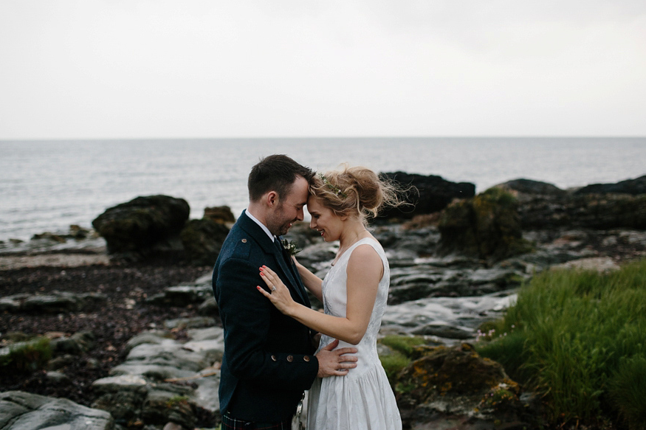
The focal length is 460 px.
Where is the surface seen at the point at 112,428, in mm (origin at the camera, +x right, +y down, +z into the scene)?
(-2245, 2286, 5016)

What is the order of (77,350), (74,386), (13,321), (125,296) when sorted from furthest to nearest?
(125,296)
(13,321)
(77,350)
(74,386)

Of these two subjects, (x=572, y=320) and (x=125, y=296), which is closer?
(x=572, y=320)

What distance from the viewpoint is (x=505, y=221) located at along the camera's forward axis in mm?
14101

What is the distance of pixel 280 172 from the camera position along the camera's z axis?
125 inches

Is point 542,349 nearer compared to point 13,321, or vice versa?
point 542,349

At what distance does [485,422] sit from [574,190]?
2426cm

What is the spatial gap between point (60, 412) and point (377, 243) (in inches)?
150

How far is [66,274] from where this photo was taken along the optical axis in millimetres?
15687

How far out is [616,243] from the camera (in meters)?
15.2

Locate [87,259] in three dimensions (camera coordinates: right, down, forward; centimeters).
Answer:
(-912, 174, 1814)

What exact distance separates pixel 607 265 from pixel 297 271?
10.2 meters

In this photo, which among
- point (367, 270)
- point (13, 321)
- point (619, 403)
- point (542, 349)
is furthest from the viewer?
point (13, 321)

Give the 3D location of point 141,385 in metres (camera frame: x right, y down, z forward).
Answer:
(-2.50, 2.35, 6.45)

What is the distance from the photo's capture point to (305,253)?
48.2ft

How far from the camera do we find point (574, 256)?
13067mm

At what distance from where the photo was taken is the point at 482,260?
45.0 feet

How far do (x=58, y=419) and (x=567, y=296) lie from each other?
20.4 ft

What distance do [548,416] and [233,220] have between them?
1871cm

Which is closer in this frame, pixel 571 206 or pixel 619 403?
pixel 619 403

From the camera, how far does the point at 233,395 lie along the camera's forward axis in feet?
9.92

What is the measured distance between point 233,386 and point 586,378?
11.1 feet

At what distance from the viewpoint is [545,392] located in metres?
4.65
